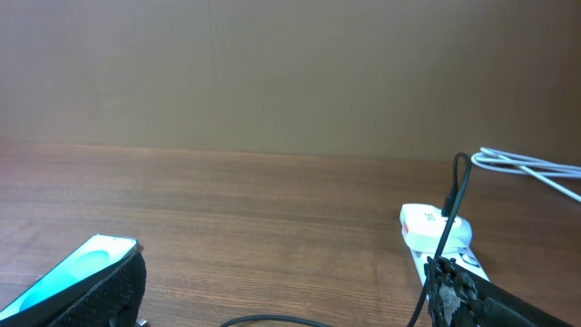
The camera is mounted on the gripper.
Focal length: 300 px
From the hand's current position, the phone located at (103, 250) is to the left.
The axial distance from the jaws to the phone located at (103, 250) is 8 in.
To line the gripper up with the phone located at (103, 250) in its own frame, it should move 9 in to the left and 7 in down.
